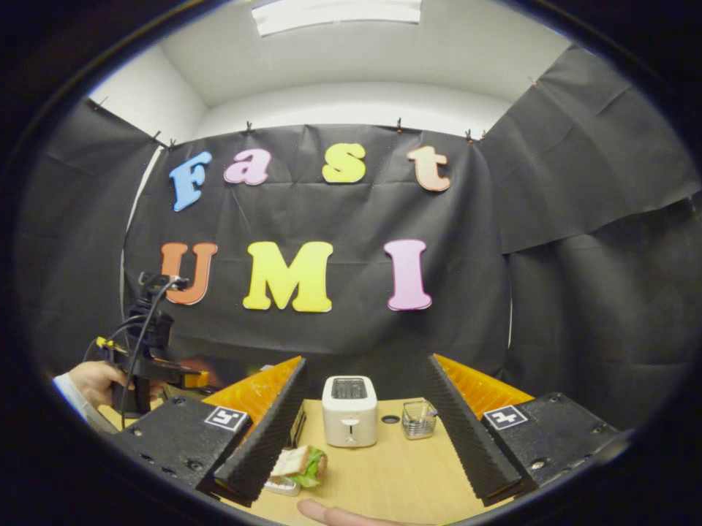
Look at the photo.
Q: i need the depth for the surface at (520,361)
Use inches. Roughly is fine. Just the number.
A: 27
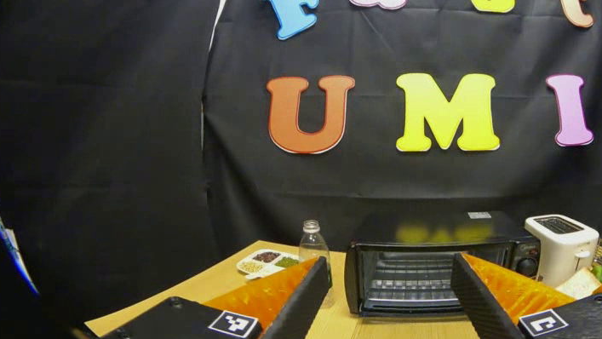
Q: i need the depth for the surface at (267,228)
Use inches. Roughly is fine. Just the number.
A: 40
